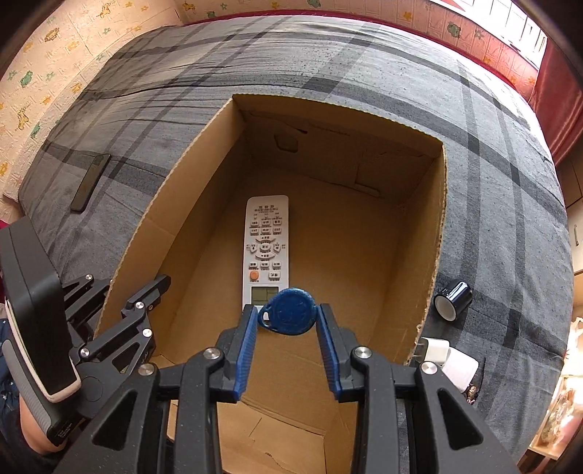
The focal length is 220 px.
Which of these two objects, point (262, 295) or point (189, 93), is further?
point (189, 93)

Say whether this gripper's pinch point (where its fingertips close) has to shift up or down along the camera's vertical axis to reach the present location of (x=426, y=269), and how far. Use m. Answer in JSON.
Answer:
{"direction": "up", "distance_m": 0.025}

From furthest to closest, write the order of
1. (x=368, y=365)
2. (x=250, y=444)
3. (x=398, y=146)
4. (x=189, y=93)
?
(x=189, y=93), (x=398, y=146), (x=250, y=444), (x=368, y=365)

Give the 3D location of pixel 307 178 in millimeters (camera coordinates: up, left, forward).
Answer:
(94, -25, 272)

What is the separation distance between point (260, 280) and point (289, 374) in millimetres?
103

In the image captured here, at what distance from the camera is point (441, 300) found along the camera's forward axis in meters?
0.196

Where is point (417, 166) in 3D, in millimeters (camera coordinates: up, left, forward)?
(85, -127, 181)

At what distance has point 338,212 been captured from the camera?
254 millimetres

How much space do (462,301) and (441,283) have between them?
0.133 feet

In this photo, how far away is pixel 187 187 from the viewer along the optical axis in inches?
7.14

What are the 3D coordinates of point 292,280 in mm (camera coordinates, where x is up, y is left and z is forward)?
(-29, -6, 236)

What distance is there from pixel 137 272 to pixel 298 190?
0.200 metres

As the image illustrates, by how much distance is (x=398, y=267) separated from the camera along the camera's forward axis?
8.14 inches

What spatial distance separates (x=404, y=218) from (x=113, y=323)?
0.319m

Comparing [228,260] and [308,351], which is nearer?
[308,351]

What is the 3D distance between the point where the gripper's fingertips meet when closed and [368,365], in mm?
67

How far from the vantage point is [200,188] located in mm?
194

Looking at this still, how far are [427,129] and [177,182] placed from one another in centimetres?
38.0

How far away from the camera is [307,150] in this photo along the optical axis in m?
0.233

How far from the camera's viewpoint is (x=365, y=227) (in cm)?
24.5

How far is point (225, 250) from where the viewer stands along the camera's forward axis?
0.254 metres

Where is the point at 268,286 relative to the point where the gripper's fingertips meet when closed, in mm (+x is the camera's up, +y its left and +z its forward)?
(3, 20, 91)

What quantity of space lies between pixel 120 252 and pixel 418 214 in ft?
1.277

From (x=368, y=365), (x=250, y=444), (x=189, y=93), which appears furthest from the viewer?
(x=189, y=93)

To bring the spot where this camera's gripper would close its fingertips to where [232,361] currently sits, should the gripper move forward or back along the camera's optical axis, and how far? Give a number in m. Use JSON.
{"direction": "back", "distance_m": 0.058}

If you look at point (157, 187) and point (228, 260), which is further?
point (157, 187)

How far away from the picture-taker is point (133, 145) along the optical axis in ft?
1.157
